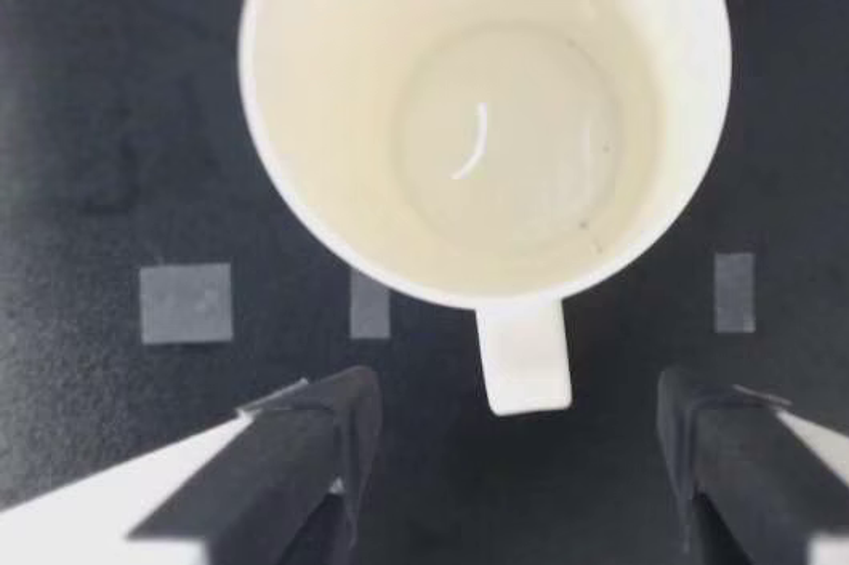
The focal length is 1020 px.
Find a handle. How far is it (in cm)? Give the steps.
Pixel: (526, 360)
Endpoints: (481, 363), (568, 352)
Apparent span = sqrt((568 - 481)^2 + (363 - 352)^2) = 88 px
Real span: about 1.5 cm
Distance = focal length * real span / apparent span = 1020 * 1.5 / 88 = 17.4 cm
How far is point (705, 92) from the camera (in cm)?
17.1
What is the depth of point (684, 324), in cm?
25.2
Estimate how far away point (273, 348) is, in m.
0.255
